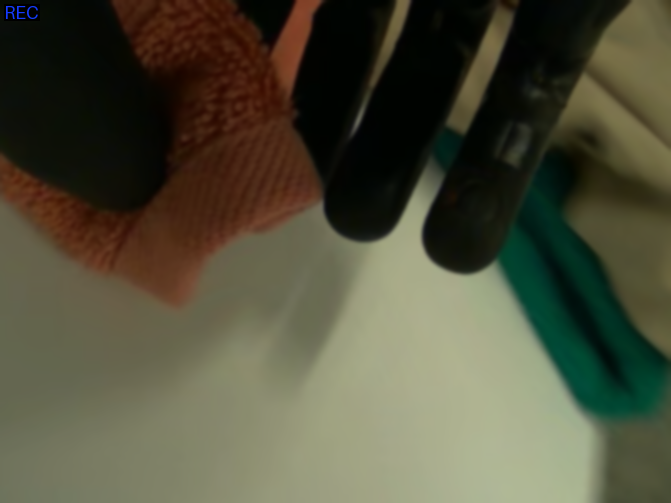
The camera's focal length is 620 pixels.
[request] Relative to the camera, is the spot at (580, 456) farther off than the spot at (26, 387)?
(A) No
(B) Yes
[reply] (B) Yes
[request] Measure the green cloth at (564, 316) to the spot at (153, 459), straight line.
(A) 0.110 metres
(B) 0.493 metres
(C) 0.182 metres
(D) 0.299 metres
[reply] (C) 0.182 metres
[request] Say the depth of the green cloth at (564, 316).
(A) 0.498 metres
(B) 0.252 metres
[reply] (B) 0.252 metres
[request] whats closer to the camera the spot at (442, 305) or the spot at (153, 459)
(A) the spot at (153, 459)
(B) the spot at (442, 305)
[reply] (A) the spot at (153, 459)
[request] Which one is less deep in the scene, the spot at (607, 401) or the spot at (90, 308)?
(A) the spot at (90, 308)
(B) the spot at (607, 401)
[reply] (A) the spot at (90, 308)
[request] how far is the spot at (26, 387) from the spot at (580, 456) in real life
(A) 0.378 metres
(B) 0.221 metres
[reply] (B) 0.221 metres
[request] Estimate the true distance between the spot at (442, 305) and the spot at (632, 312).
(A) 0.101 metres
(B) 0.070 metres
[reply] (B) 0.070 metres
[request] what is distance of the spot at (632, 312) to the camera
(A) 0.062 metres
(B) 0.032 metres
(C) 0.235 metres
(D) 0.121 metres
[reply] (C) 0.235 metres
